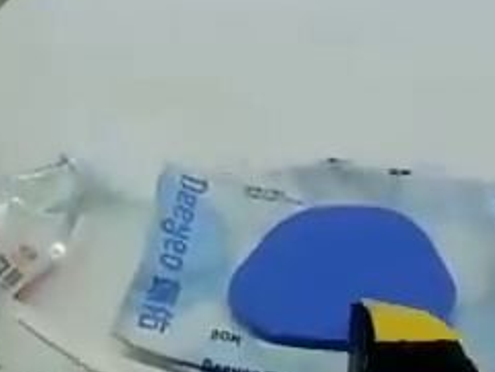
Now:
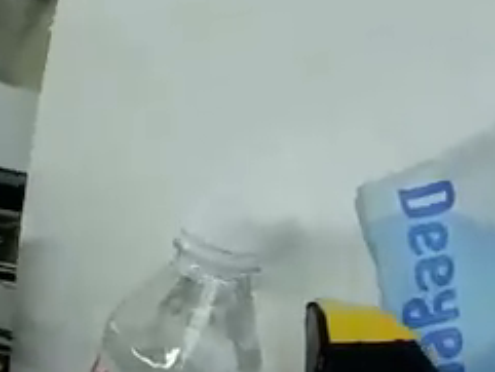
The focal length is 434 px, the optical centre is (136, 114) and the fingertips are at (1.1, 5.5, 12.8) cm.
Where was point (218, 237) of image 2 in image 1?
[88, 160]
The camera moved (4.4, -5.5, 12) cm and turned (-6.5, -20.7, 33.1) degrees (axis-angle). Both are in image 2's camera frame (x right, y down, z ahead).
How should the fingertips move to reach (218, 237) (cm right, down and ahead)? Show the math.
Match in image 1: (88, 160)
Lens distortion: small
Corrected for the turn = (88, 160) rotated by (6.5, 20.7, -33.1) degrees = (259, 87)
Parallax in y = 87 - 237 = -150 px
Pixels from centre = 87 - 114 = -27 px
Depth = (focal length * move down - pixels from centre * move ahead) / parallax = (434 * (-5.5) - (-27) * 12) / (-150) = (-2387 - (-324)) / (-150) = -2063 / (-150) = 13.8 cm
Right of the camera ≈ 2.7 cm
Down from the camera ≈ 4.1 cm
Offset = (right, down, depth) - fingertips = (2.7, 4.1, 13.8) - (1.1, 5.5, 12.8) = (1.6, -1.4, 1.0) cm
Between the fingers? maybe
